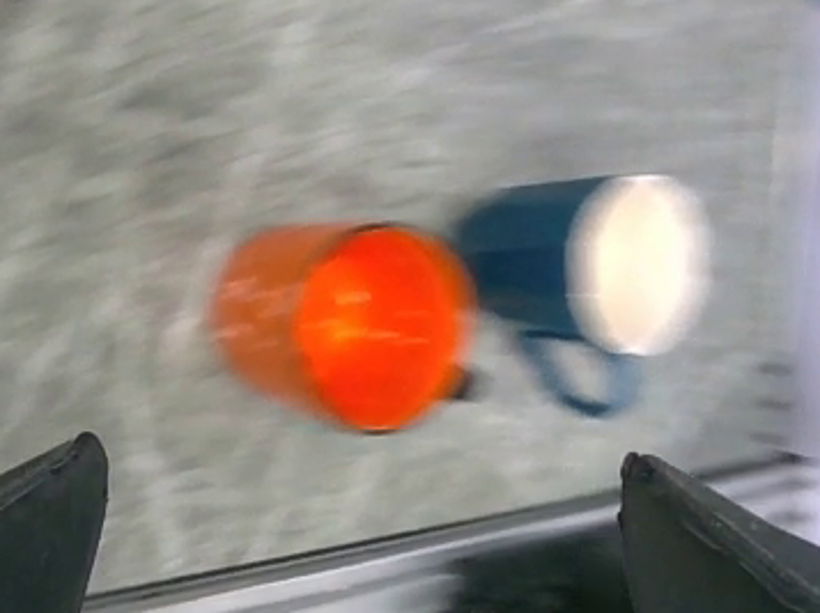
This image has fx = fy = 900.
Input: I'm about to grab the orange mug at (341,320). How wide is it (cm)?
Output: Roughly 8.2 centimetres.
